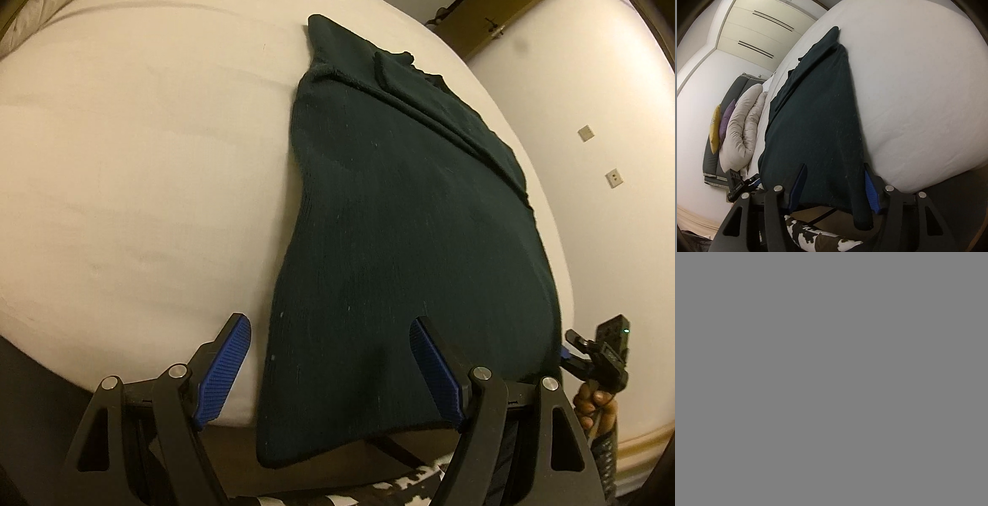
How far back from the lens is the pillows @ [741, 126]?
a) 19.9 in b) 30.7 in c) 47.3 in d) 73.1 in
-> b
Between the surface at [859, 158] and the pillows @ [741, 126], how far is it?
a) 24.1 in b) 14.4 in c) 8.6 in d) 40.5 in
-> d
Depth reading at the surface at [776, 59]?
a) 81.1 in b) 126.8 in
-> a
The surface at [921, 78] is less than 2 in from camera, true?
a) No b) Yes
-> a
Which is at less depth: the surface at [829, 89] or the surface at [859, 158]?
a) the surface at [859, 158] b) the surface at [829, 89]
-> a
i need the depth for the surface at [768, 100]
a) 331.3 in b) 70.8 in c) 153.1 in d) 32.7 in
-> d
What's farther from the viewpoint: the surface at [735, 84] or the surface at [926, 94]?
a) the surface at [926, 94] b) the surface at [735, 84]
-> b
